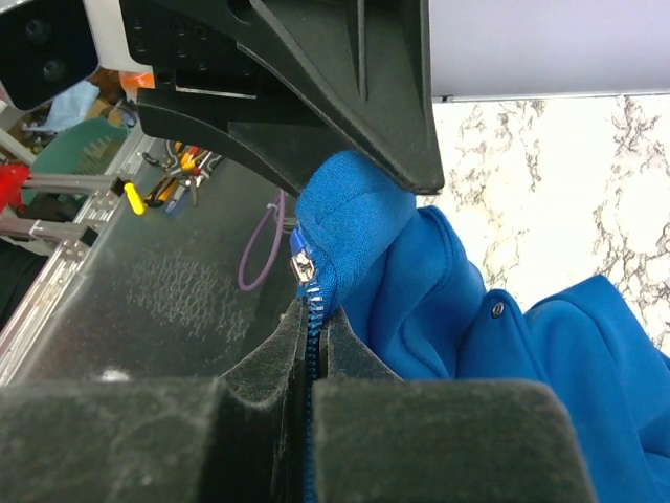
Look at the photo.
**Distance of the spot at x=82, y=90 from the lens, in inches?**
approximately 78.6 in

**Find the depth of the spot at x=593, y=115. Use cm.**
approximately 59.6 cm

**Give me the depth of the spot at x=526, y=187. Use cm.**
approximately 56.7 cm

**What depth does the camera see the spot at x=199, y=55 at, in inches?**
approximately 6.4 in

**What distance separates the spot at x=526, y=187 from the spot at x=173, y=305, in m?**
approximately 0.548 m

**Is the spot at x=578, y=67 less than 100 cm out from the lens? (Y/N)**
Y

